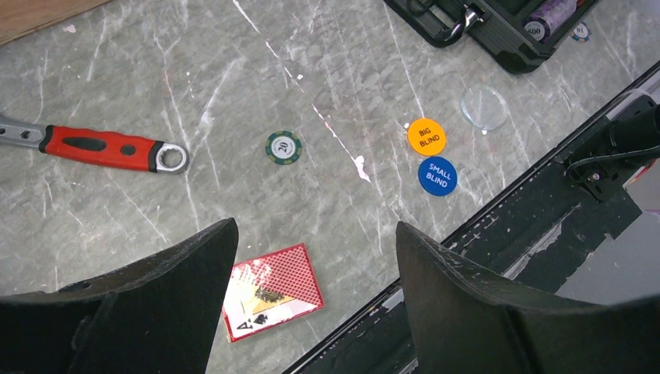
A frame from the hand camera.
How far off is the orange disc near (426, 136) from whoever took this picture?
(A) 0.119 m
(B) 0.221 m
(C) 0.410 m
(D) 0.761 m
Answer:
(C)
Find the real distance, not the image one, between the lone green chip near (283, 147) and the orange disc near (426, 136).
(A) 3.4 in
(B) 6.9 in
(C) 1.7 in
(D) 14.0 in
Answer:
(B)
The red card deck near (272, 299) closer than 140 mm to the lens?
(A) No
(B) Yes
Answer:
(A)
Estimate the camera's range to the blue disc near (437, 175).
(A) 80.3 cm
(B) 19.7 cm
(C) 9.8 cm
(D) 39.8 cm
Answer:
(D)
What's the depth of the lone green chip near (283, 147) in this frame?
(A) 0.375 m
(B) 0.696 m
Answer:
(A)
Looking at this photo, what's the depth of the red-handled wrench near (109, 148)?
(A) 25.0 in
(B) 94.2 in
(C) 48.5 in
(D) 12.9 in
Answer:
(D)
